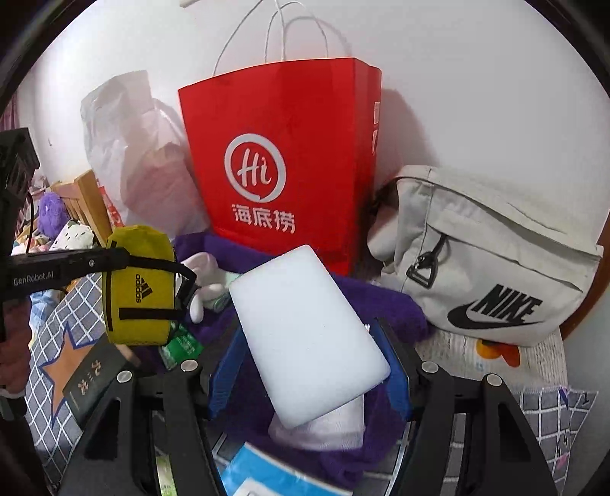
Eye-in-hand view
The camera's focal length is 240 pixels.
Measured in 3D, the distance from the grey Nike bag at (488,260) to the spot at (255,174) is 27 centimeters.
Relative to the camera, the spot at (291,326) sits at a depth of 10 centimeters.
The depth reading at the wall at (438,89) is 21 centimeters.
